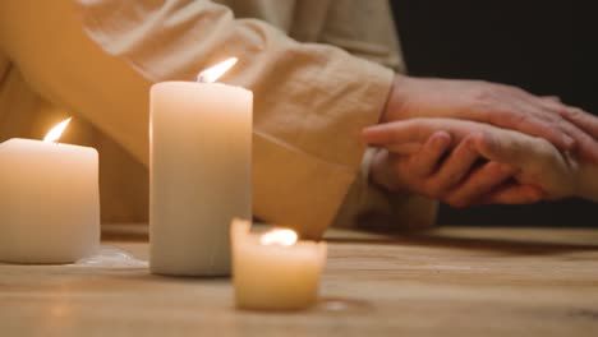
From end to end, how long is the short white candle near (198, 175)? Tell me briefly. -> My estimate is 13.9 cm.
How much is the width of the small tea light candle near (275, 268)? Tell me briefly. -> Around 5.4 cm across.
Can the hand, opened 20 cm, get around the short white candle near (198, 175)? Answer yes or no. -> yes
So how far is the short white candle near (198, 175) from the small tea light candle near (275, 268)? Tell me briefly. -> Roughly 12.3 cm in a straight line.
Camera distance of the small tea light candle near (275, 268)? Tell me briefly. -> 68.0 cm or so.
